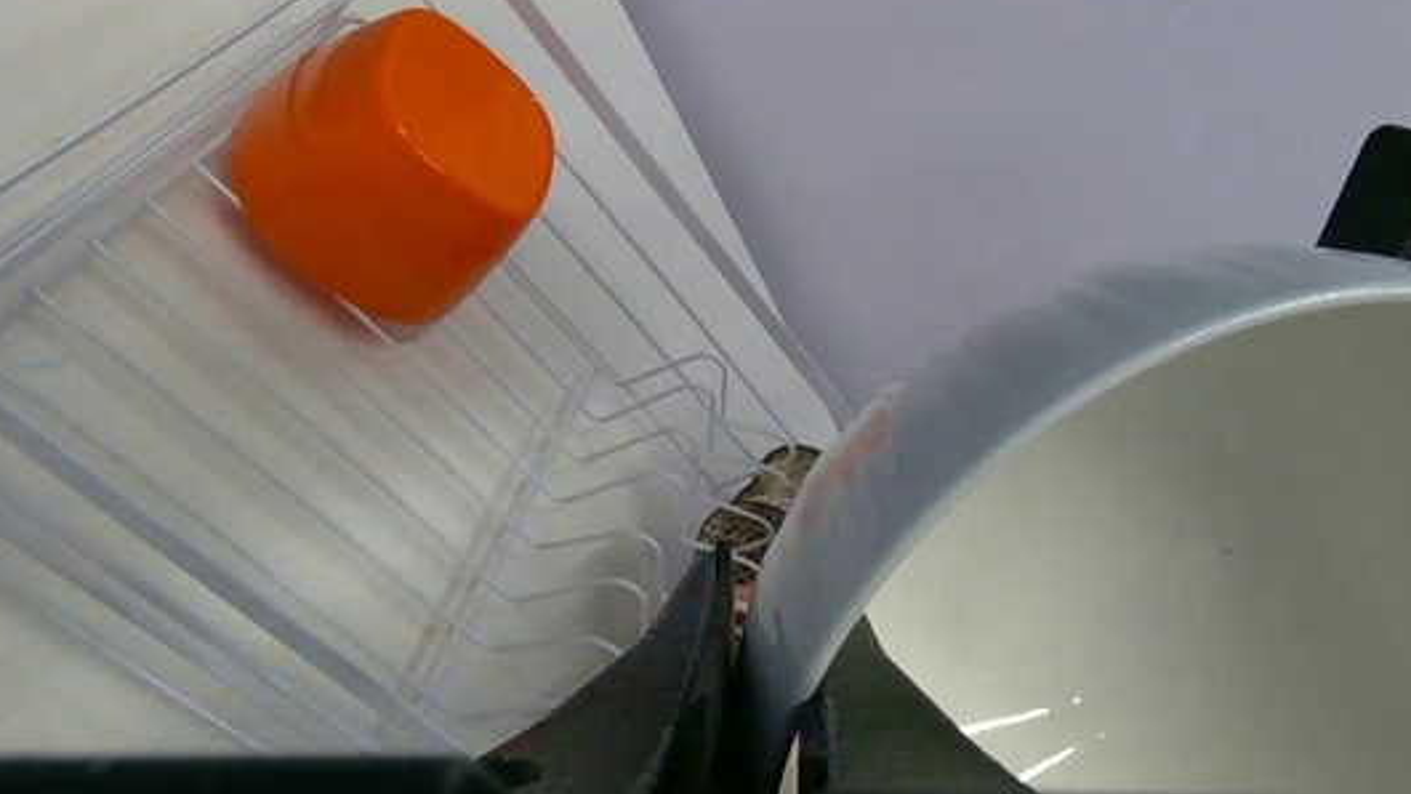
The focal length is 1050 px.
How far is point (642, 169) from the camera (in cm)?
50.7
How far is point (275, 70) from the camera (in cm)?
46.6
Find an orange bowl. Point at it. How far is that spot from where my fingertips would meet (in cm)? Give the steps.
Where the fingertips would meet: pixel (782, 583), depth ≈ 14.9 cm
Orange bowl: pixel (392, 161), depth ≈ 38.7 cm
Forward = object depth - fingertip depth = 38.7 - 14.9 = 23.8 cm
Right of the fingertips ≈ -15.5 cm
Down from the fingertips ≈ -12.9 cm
Straight-line distance = √(forward² + right² + down²) = √(23.8² + (-15.5)² + (-12.9)²) = 31.2 cm
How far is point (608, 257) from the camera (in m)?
0.646
